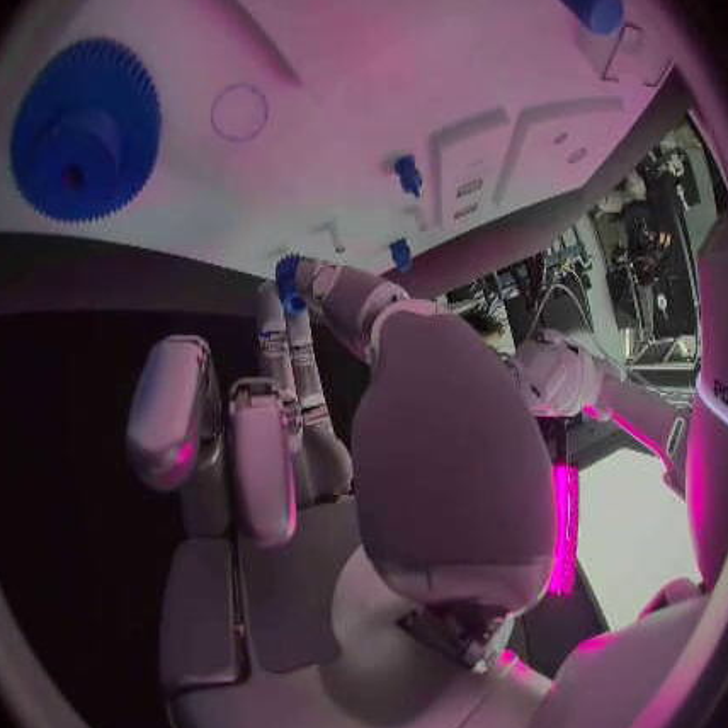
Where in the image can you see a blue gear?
(85,128)

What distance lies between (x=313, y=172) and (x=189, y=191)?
0.222 ft

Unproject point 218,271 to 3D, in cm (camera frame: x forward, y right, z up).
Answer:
(16.9, -12.6, 6.5)

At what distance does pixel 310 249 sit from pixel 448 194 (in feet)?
0.398

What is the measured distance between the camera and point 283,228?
14.6 cm

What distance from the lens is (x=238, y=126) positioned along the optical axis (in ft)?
0.223

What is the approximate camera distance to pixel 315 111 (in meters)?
0.078

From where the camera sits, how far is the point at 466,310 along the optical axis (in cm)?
152.5

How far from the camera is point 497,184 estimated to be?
164 millimetres

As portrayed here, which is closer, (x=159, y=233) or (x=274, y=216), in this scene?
(x=159, y=233)

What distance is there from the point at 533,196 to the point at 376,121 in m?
0.224

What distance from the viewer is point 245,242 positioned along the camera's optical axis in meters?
0.140

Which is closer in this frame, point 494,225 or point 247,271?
point 247,271

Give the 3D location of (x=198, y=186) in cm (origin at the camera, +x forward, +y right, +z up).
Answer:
(8.2, -8.1, 7.1)

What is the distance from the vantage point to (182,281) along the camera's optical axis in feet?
0.502

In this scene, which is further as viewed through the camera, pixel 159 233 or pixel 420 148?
pixel 420 148

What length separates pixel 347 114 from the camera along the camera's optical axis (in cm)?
8.5

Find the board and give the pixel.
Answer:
[361,60]

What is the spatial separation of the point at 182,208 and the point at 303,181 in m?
0.069
